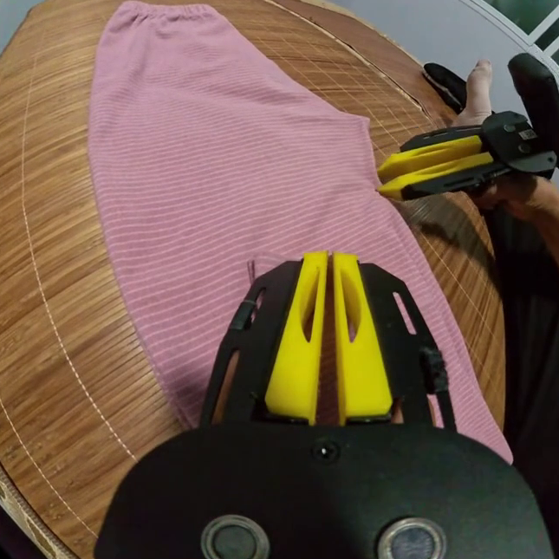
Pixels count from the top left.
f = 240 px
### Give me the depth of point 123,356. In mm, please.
It's about 165 millimeters away.

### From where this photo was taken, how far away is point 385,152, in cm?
It's 37.0 centimeters away.

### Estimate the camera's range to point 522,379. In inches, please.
Around 10.5 inches.

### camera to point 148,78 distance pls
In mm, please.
Roughly 240 millimeters from the viewpoint.

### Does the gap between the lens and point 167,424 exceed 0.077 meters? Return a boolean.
True

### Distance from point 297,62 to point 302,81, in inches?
I get 3.7 inches.

